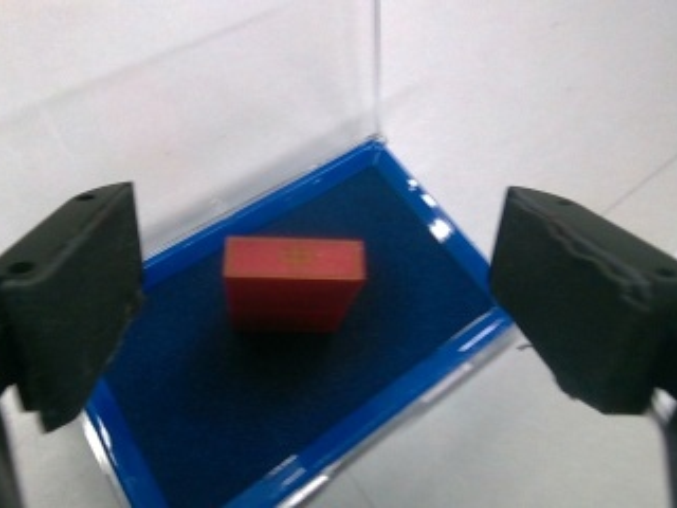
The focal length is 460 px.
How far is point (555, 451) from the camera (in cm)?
14.5
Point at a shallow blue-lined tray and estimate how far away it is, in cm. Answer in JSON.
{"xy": [430, 350], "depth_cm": 14.2}
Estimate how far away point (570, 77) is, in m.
0.220
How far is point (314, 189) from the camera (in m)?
0.164
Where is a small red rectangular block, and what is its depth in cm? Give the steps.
Location: (297, 282)
Opposite edges: (225, 283), (362, 283)
Apparent span = 362 - 225 = 137 px
Physical span ≈ 3.2 cm
Distance from the camera = focal length · physical span / apparent span = 460 · 3.2 / 137 = 10.7 cm
